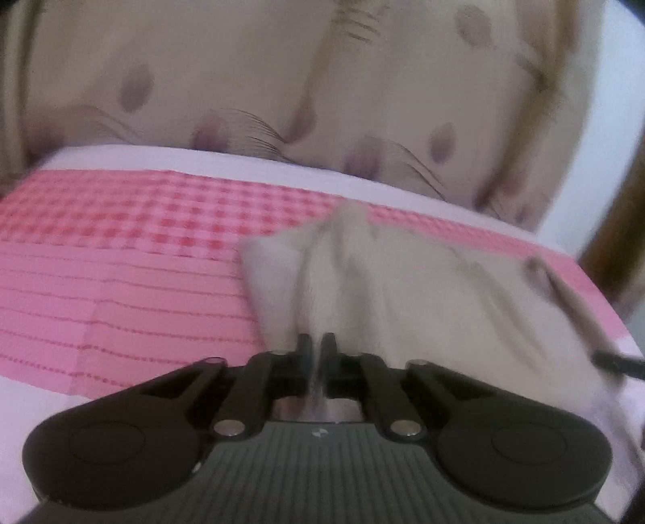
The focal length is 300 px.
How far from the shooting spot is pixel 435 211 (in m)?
0.474

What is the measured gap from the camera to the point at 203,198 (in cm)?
30.6

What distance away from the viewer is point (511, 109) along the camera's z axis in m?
0.430

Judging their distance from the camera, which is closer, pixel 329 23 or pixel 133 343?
pixel 133 343

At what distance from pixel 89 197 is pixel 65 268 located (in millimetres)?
122

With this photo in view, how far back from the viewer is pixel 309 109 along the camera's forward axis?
39.9 centimetres

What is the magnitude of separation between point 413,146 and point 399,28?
0.212 metres

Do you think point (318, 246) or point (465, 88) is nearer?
point (318, 246)

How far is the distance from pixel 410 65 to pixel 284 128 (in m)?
0.227

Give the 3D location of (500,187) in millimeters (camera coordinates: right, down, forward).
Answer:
(380, -167, 524)

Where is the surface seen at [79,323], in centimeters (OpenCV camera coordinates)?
(-15.3, 3.6, 14.4)

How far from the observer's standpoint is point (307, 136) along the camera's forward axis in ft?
1.393

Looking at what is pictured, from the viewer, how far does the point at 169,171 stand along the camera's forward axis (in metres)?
0.332

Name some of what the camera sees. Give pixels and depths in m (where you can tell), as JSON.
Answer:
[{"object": "beige towel-like cloth", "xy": [423, 290]}, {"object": "beige curtain", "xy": [282, 81], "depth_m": 0.369}]

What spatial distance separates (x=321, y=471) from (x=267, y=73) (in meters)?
0.449

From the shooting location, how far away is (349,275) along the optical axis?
0.682 feet

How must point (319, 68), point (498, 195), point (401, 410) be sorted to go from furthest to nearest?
point (498, 195)
point (319, 68)
point (401, 410)

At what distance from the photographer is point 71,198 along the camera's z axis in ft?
0.779
